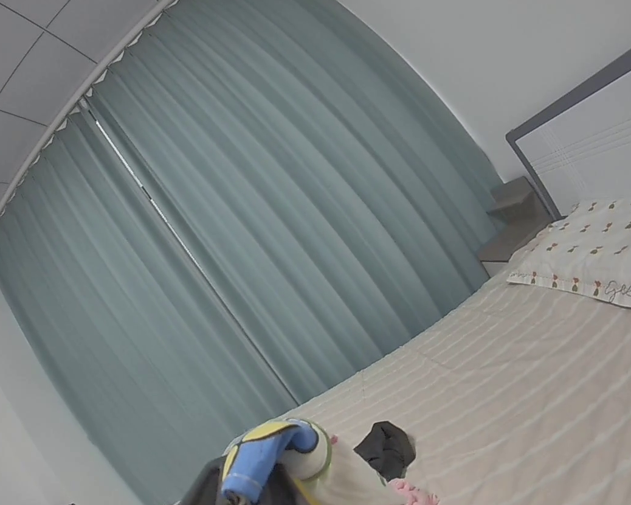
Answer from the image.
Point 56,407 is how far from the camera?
168 cm
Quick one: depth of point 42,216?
179 cm
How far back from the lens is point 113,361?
175 cm
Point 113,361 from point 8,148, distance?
177 cm
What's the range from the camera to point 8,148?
153 cm
